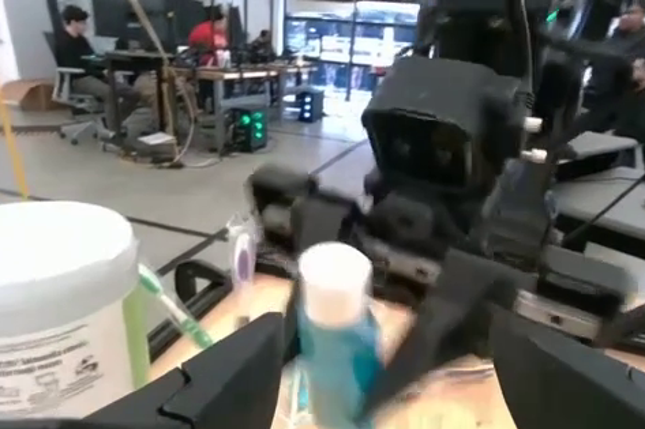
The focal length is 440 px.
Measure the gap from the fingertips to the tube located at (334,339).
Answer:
Approx. 4.1 cm.
